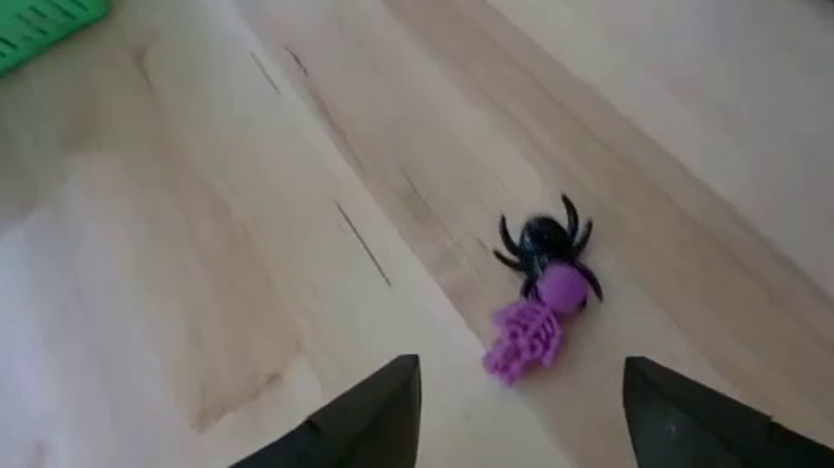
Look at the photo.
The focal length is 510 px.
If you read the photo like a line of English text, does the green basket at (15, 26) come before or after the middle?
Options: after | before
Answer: before
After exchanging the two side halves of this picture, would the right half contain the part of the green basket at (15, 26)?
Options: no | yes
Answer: yes
